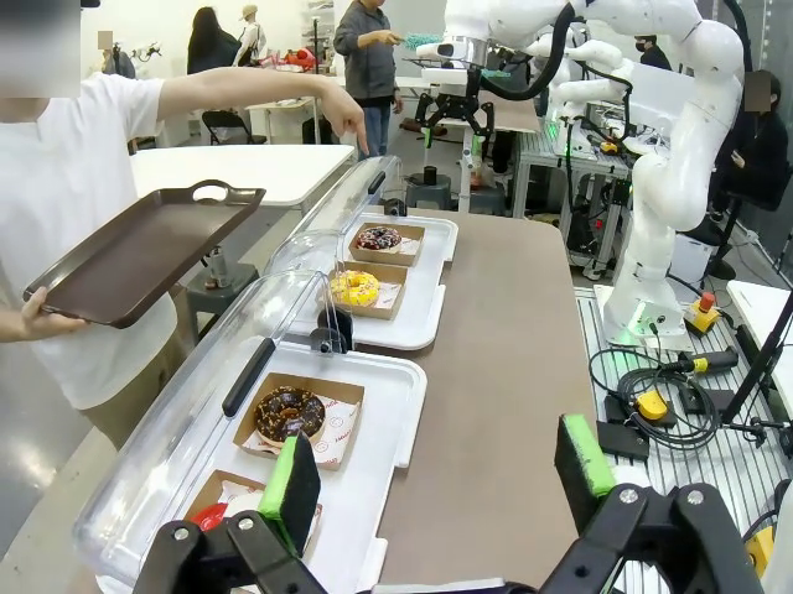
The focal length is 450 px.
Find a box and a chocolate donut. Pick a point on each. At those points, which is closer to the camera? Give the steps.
Box: pixel (328, 454), depth ~ 53.6 cm
Chocolate donut: pixel (378, 238), depth ~ 94.2 cm
Comparison: 53.6 < 94.2
Answer: box
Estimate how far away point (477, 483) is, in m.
0.511
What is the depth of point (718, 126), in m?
0.641
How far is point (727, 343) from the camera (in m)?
0.890
